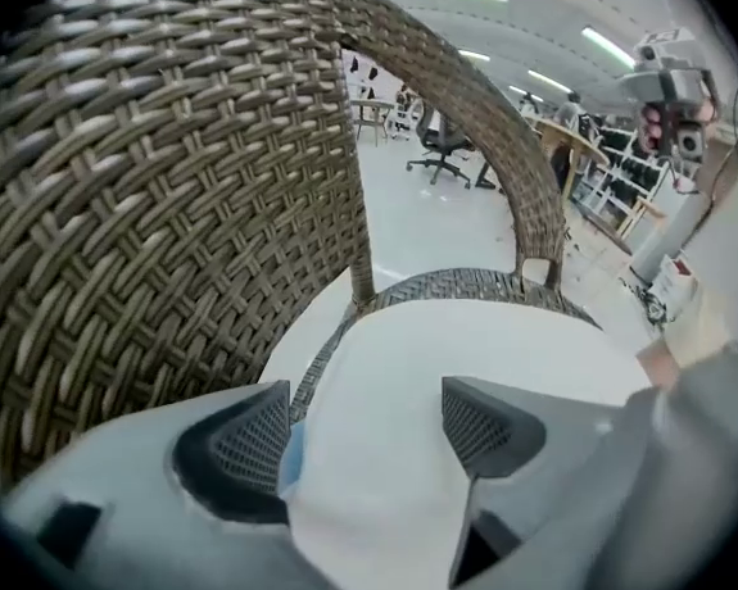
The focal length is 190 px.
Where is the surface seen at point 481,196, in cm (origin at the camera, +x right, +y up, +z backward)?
(101.0, 86.7, -145.9)

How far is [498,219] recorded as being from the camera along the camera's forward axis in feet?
3.966

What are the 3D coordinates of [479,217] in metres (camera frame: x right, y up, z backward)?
(0.779, 0.541, -1.193)

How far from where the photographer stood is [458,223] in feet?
3.619

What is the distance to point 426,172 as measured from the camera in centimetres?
174.1

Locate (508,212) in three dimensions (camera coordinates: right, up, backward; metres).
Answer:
(1.167, 0.678, -1.322)

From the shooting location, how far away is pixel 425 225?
1.060 meters

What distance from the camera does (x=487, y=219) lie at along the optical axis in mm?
1185

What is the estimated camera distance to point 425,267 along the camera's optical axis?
2.760 feet

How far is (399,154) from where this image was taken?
2203mm

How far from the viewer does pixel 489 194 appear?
60.37 inches

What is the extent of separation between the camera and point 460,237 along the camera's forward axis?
1005 millimetres
